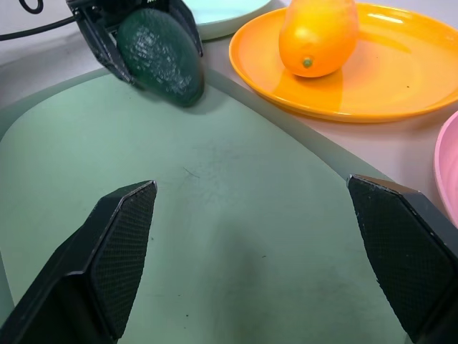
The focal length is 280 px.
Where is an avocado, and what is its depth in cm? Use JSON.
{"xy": [159, 54], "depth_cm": 20.5}
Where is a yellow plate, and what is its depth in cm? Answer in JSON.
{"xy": [399, 74], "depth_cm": 22.7}
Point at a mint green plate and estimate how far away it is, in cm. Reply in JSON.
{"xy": [256, 259], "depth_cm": 13.8}
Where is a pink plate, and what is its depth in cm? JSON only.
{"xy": [446, 152], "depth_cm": 15.6}
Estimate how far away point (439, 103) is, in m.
0.176
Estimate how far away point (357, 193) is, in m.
0.095
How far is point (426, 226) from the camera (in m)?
0.064
